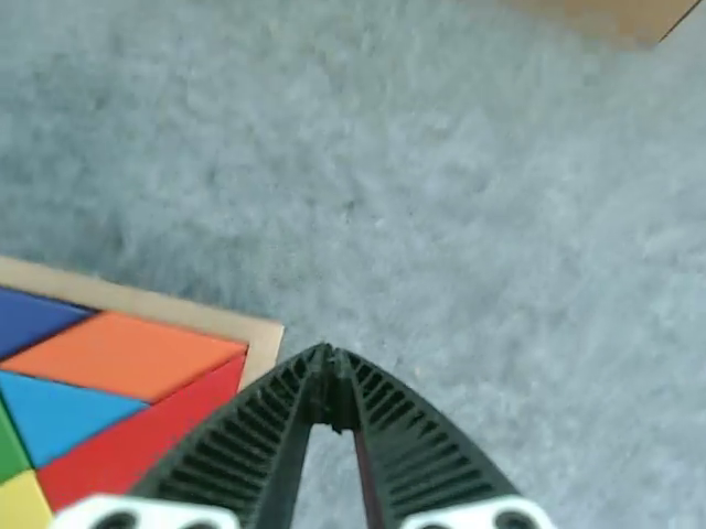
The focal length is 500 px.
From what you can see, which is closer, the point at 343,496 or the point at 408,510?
the point at 408,510

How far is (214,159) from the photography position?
0.202m

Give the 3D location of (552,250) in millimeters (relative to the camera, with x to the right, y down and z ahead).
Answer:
(81, -6, 217)

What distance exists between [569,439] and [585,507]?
2.4 cm

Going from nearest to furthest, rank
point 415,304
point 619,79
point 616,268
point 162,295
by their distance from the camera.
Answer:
1. point 162,295
2. point 415,304
3. point 616,268
4. point 619,79

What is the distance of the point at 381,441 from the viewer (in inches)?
3.60

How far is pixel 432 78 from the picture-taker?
23.9 cm

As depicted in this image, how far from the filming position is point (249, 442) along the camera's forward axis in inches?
3.65

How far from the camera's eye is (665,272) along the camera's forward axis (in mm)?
224

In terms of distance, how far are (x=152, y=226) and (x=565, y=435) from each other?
0.175 metres

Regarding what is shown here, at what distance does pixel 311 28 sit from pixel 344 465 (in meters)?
0.193

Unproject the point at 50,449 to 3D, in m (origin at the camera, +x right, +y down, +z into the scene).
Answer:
(-0.094, 0.055, 0.148)

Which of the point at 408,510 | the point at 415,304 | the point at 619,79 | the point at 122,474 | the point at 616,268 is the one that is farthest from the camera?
the point at 619,79

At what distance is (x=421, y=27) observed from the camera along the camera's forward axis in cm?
25.0

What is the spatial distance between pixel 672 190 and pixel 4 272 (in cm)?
28.2

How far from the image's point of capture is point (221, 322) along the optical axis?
172 mm

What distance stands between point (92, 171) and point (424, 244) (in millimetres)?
133

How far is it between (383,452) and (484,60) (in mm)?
218

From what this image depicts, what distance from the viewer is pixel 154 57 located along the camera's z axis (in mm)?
214

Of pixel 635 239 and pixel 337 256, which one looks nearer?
pixel 337 256

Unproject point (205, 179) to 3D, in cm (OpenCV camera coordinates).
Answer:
(-6.4, -3.4, 19.9)

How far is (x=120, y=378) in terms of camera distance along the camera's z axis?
159 millimetres
